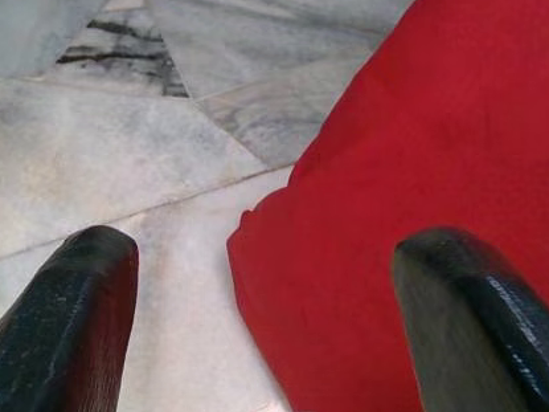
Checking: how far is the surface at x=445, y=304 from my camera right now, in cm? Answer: about 8.1 centimeters
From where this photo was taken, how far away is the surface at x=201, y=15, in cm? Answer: about 78.4 centimeters
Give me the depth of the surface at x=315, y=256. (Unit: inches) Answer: about 17.3 inches
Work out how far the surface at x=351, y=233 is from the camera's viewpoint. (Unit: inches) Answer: about 15.9 inches
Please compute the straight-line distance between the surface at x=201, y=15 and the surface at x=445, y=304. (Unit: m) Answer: about 0.774 meters
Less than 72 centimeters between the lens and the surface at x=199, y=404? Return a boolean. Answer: true
